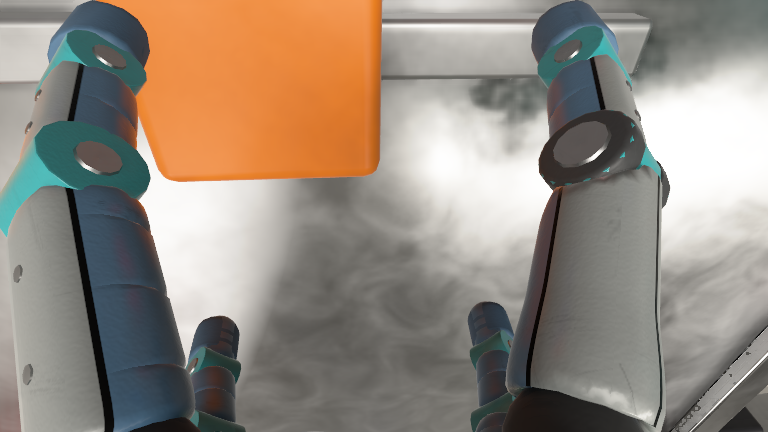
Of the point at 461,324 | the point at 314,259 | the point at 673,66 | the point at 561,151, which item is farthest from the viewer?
the point at 461,324

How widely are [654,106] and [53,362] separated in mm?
306

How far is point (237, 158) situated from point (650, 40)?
234mm

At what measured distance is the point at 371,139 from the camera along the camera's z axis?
17.5 cm

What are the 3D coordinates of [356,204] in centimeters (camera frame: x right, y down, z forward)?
(-1.9, -0.8, 28.0)

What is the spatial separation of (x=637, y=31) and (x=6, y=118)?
1.122 ft

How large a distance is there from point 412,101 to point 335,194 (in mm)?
81

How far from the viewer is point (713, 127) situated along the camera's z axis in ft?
0.88

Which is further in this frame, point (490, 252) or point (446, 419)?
point (446, 419)

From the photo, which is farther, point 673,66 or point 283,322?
point 283,322

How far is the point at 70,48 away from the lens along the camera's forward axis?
0.225 ft

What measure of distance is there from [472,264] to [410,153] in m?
0.12

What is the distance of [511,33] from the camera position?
0.659 feet

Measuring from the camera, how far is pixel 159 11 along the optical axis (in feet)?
0.46

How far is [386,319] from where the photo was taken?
357 millimetres

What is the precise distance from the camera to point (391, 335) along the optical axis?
1.217 feet

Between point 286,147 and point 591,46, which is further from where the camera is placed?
point 286,147

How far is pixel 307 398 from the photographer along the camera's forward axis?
42.3 centimetres

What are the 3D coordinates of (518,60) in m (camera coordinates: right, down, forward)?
(0.070, -0.081, 0.209)

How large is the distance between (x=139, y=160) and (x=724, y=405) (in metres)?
0.62

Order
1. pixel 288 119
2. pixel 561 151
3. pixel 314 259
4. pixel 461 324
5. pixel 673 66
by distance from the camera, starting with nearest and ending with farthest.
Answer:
pixel 561 151 → pixel 288 119 → pixel 673 66 → pixel 314 259 → pixel 461 324

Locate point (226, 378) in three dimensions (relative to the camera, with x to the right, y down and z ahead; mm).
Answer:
(-49, 51, 126)

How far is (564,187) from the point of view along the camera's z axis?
0.197ft
